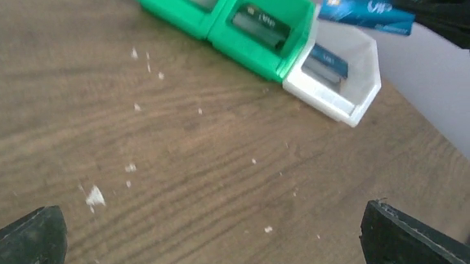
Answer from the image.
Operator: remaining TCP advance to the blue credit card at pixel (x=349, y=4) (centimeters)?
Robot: That'd be 26cm.
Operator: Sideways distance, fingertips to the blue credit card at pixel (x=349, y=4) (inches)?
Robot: Maybe 5in right.
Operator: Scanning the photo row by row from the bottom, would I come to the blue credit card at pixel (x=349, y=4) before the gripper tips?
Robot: No.
